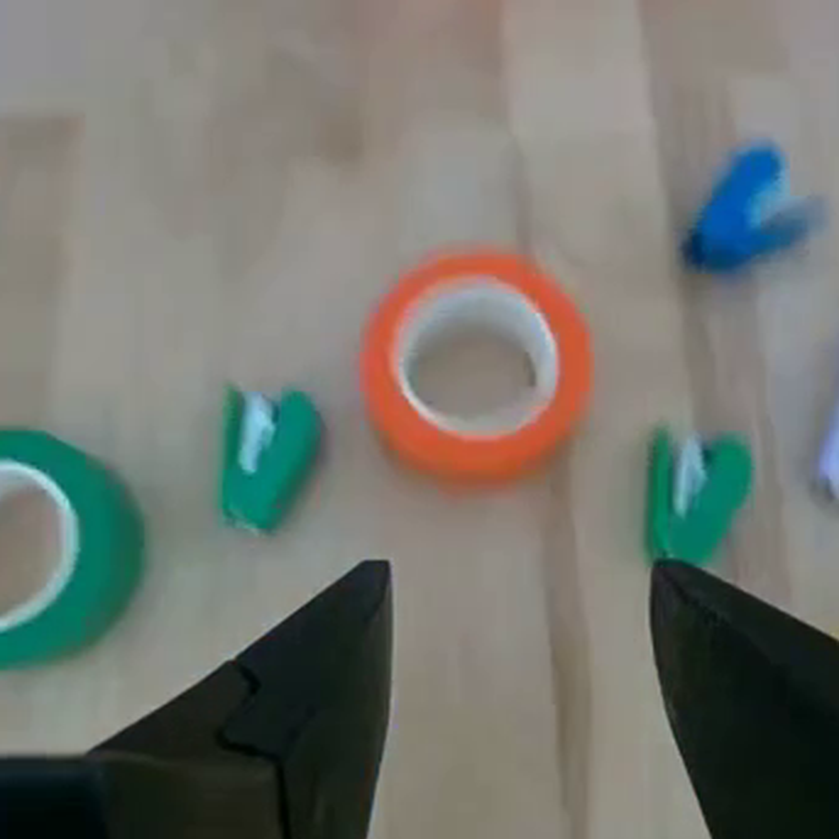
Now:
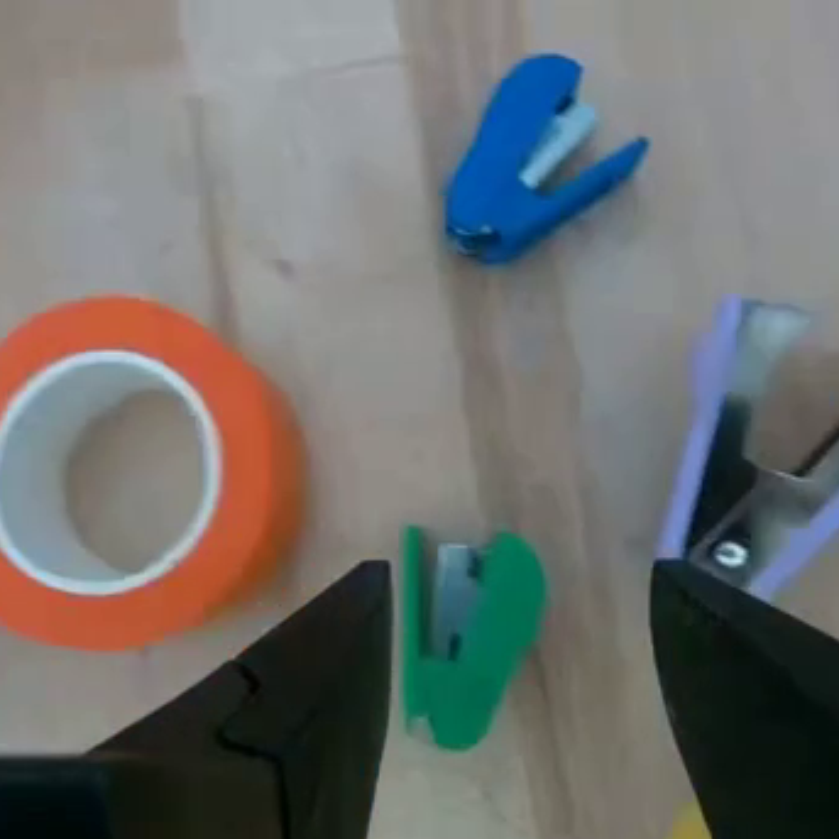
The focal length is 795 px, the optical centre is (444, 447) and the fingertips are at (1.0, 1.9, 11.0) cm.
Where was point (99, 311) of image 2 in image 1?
[484, 261]
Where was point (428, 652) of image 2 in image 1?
[672, 510]
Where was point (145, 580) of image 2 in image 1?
[499, 436]
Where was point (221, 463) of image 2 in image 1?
[557, 368]
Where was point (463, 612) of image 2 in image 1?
[695, 486]
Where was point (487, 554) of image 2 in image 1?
[714, 449]
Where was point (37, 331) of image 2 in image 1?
[442, 267]
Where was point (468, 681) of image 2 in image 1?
[697, 529]
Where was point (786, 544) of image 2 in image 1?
out of view
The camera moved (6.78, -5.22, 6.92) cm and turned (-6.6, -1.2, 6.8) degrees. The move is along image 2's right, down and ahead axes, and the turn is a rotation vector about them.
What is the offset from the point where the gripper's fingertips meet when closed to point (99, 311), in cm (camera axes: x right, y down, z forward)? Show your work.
In image 1: (484, 261)
Lens distortion: small
Corrected for the turn = (484, 261) rotated by (6.6, 1.2, -6.8) degrees = (474, 157)
Disparity in x = 474 - 99 = 375 px
Pixels from centre = 474 - 444 = 30 px
Depth = (focal length * move right - pixels from centre * move ahead) / disparity = (795 * 6.78 - 30 * 6.92) / 375 = (5390.1 - 207.6) / 375 = 5182.5 / 375 = 13.8 cm
Right of the camera = (x - centre x) * depth / focal length = (99 - 444) * 13.8 / 795 = -6.0 cm
Down from the camera = (y - centre y) * depth / focal length = (311 - 447) * 13.8 / 795 = -2.4 cm
Offset = (right, down, depth) - fingertips = (-6.0, -2.4, 13.8) - (1.0, 1.9, 11.0) = (-7.0, -4.3, 2.8) cm
Between the fingers? no
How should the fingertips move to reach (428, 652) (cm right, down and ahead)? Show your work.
In image 1: (672, 510)
Lens distortion: small
Corrected for the turn = (672, 510) rotated by (6.6, 1.2, -6.8) degrees = (690, 390)
Disparity in x = 690 - 428 = 262 px
Pixels from centre = 690 - 444 = 246 px
Depth = (focal length * move right - pixels from centre * move ahead) / disparity = (795 * 6.78 - 246 * 6.92) / 262 = (5390.1 - 1702.32) / 262 = 3687.78 / 262 = 14.1 cm
Right of the camera = (x - centre x) * depth / focal length = (428 - 444) * 14.1 / 795 = -0.3 cm
Down from the camera = (y - centre y) * depth / focal length = (652 - 447) * 14.1 / 795 = 3.6 cm
Offset = (right, down, depth) - fingertips = (-0.3, 3.6, 14.1) - (1.0, 1.9, 11.0) = (-1.3, 1.7, 3.1) cm
Between the fingers? no
